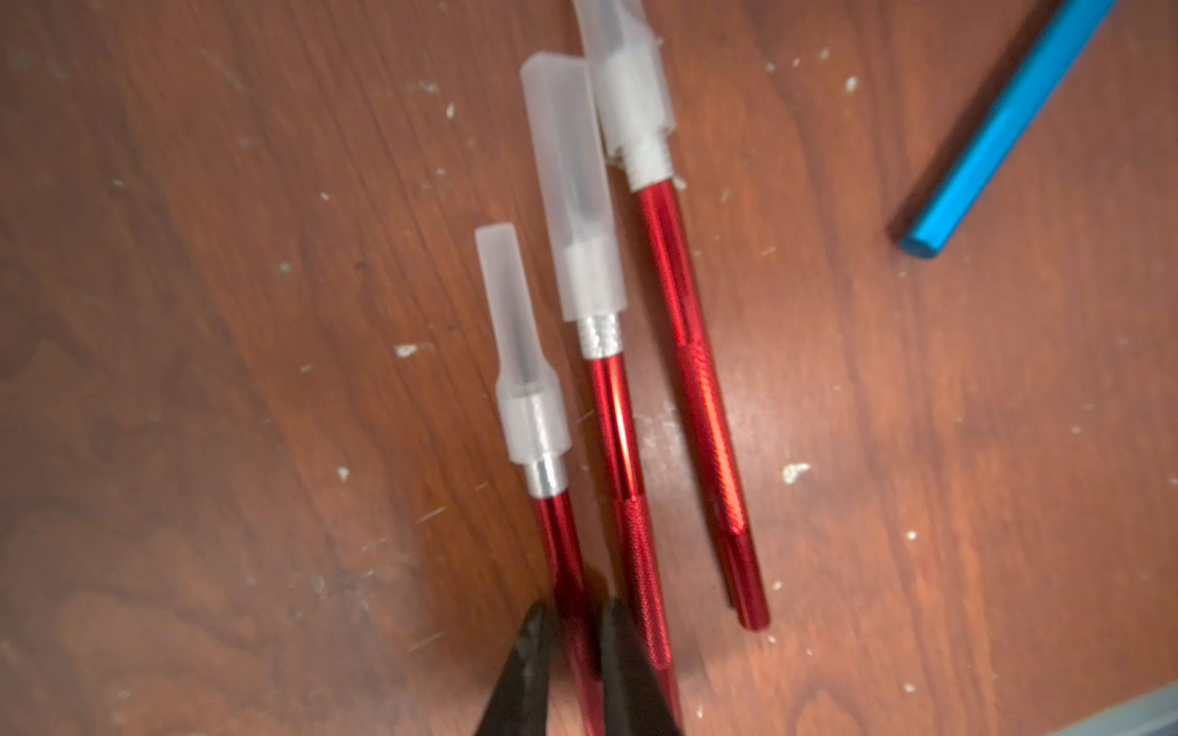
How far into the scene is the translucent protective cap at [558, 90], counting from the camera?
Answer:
7.9 cm.
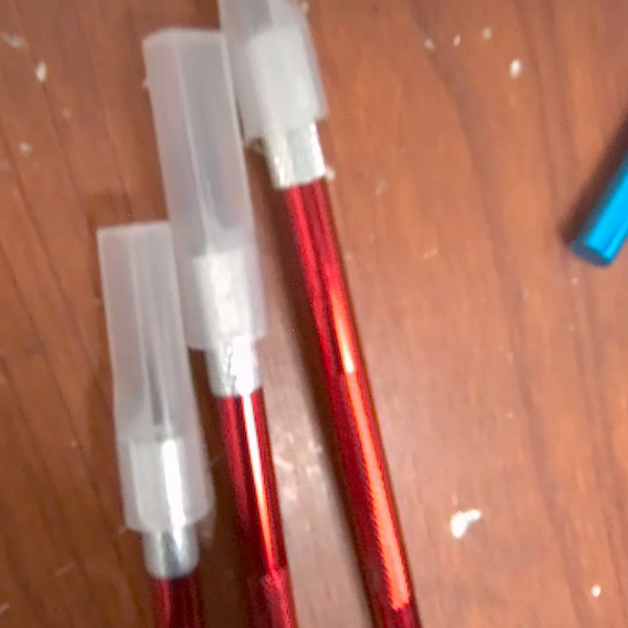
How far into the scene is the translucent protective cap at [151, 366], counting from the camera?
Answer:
9.5 cm.
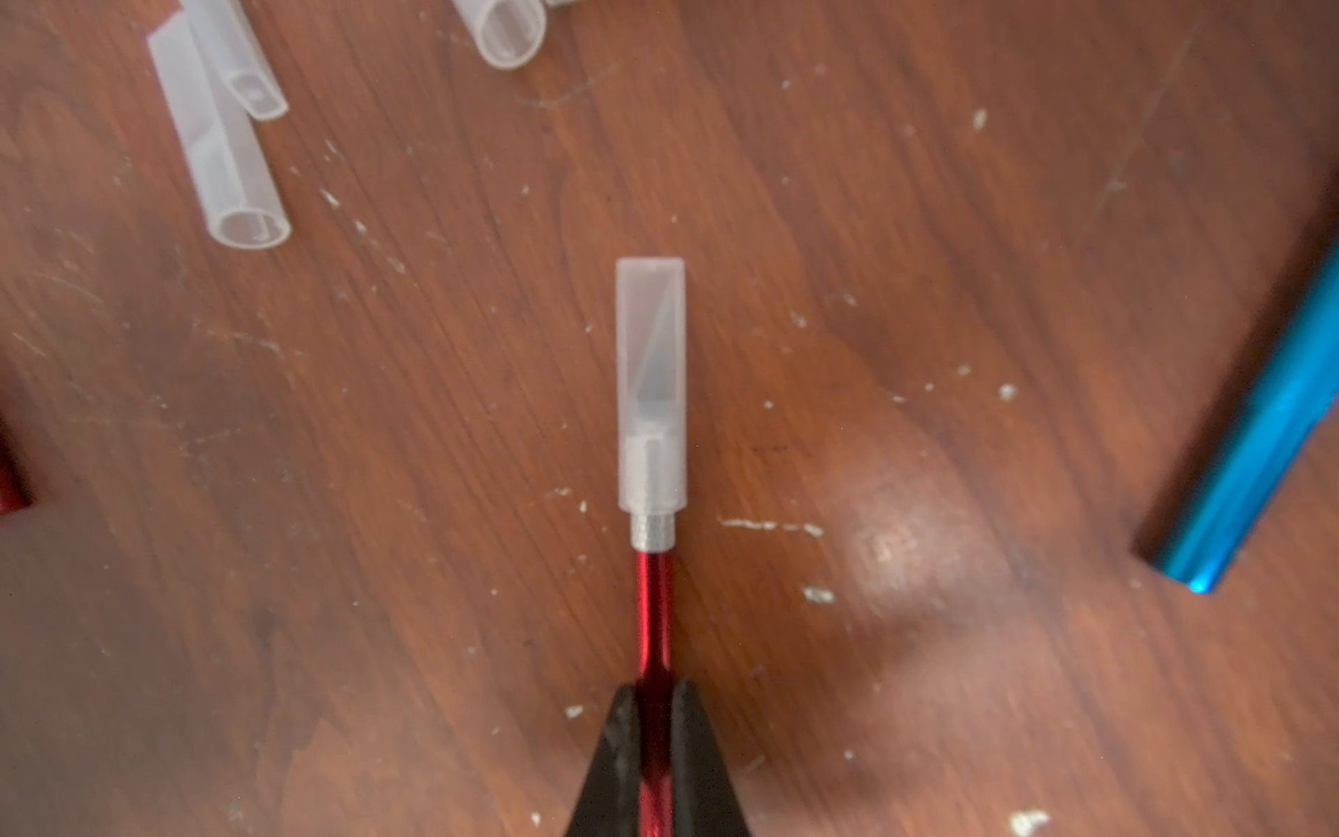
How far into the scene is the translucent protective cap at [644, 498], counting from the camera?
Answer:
8.6 cm.
